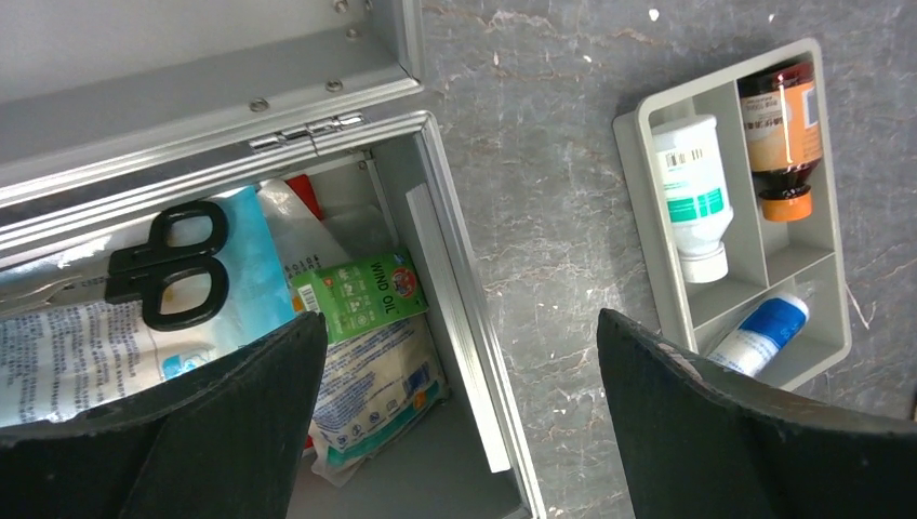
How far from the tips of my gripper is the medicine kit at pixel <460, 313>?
1.4 cm
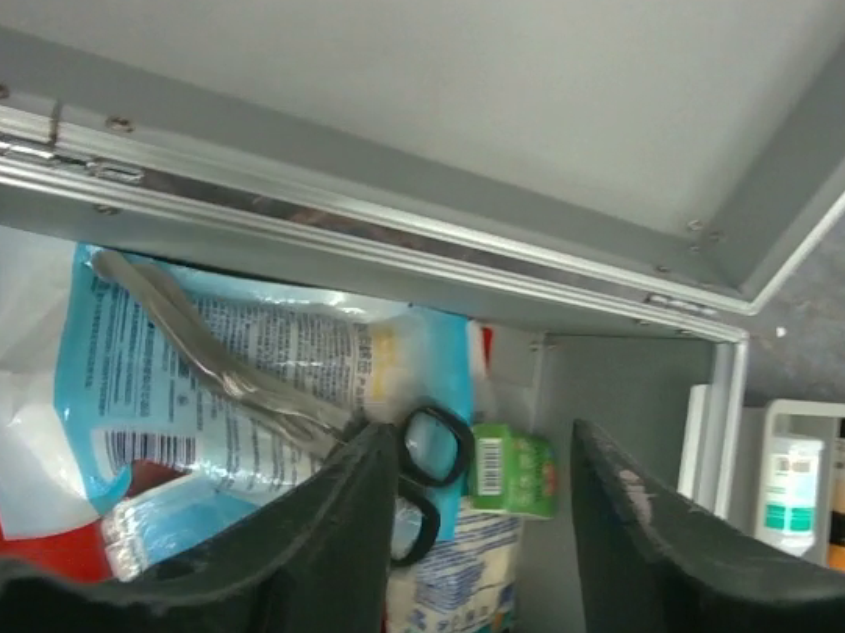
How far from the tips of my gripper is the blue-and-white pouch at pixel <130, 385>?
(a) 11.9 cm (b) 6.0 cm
(a)
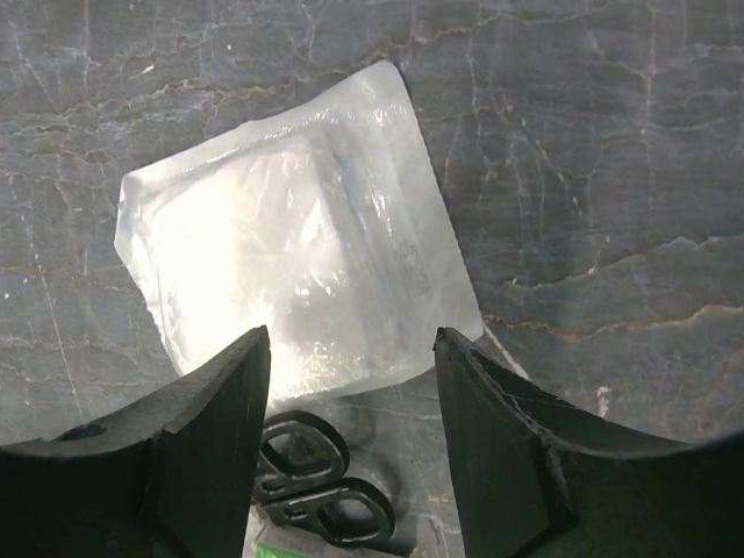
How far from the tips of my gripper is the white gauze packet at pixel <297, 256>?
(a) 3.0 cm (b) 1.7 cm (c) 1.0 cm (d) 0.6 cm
(a)
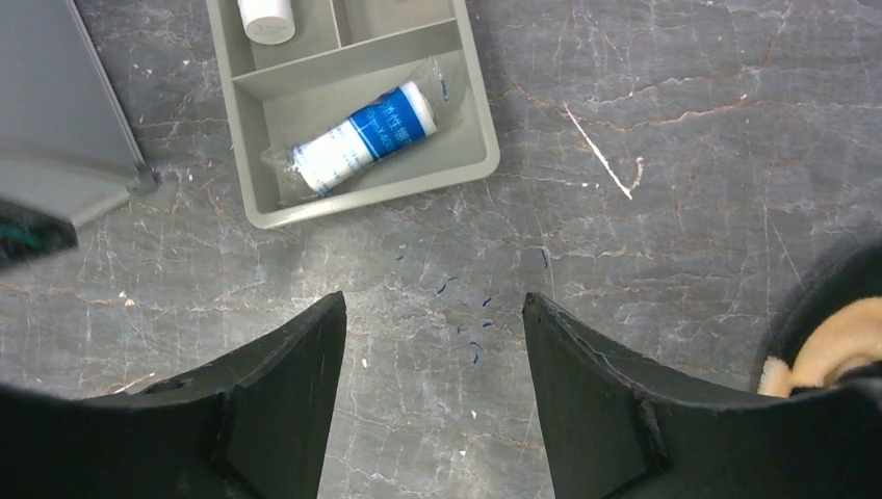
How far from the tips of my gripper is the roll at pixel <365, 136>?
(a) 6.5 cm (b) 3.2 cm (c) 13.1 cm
(c)
